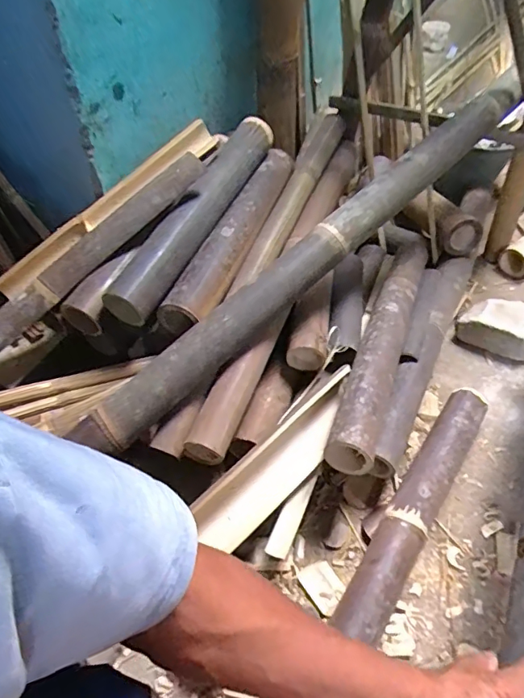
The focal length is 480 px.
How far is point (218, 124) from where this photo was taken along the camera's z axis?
3.816 ft

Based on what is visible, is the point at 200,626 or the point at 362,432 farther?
the point at 362,432

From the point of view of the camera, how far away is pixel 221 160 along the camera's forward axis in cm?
89.4

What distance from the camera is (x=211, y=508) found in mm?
660

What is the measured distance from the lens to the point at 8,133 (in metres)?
0.719

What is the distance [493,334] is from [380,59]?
0.572 meters

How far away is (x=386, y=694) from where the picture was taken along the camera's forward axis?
1.181ft

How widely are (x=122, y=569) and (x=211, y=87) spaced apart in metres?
1.166

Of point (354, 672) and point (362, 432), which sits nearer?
point (354, 672)

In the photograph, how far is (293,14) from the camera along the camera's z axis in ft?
3.599

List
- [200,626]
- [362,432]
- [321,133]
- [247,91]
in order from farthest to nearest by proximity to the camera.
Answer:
[247,91] → [321,133] → [362,432] → [200,626]

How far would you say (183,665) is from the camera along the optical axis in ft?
1.180

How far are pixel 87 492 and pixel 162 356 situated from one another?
47.4 centimetres

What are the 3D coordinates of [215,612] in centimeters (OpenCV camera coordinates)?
(-3.4, 19.1, 34.9)

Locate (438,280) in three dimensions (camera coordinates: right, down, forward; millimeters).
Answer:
(354, -137, 966)

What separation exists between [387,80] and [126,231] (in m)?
0.731

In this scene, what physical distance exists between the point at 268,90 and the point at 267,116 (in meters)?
0.069

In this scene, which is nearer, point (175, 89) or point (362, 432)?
point (362, 432)

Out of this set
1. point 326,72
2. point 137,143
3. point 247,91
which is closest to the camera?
point 137,143

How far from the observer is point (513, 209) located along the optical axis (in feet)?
3.401

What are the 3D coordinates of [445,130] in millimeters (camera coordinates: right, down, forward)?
(321, -383, 843)

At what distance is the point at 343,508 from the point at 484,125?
70.2cm

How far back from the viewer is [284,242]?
88.2 cm
